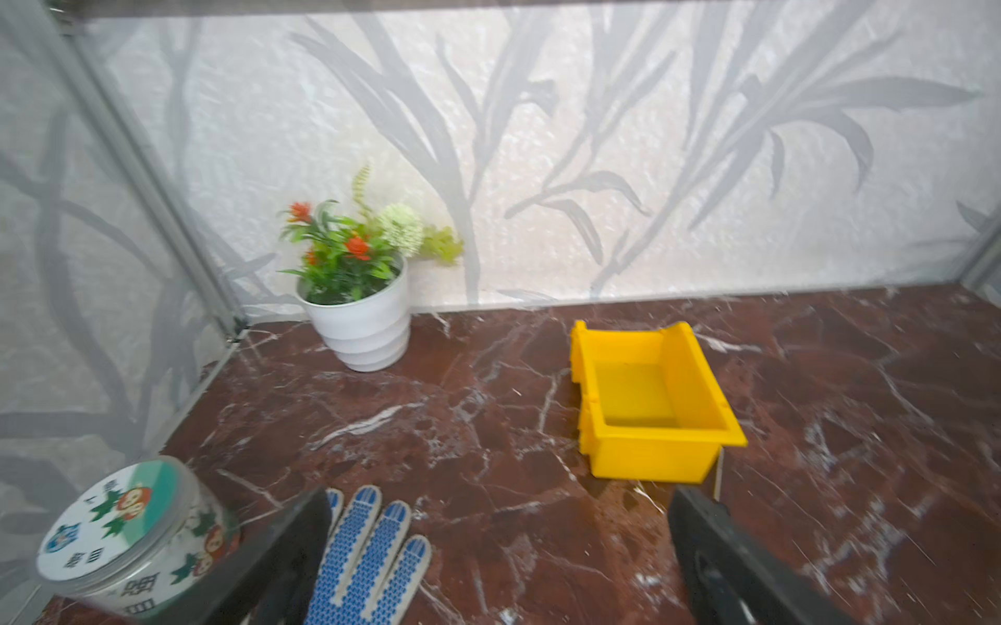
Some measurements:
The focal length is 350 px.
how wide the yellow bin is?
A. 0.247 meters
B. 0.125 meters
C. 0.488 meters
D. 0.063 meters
B
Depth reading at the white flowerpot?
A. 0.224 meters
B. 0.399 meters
B
